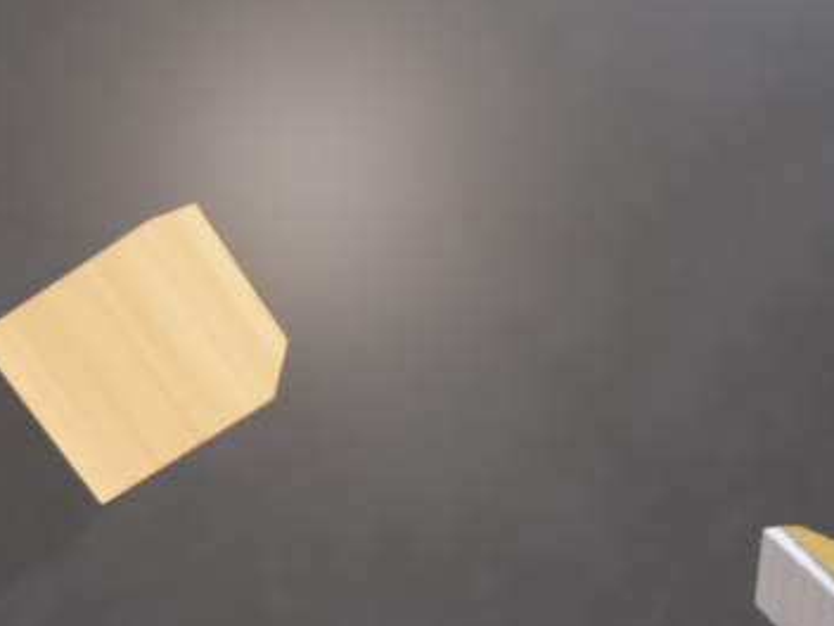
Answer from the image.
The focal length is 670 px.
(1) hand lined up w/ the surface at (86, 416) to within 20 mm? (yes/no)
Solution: No
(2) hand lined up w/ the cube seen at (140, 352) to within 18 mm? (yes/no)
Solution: No
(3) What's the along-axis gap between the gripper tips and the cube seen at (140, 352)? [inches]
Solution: That'd be 1.1 in.
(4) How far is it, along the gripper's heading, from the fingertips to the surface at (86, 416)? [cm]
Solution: I'd say 2.9 cm.
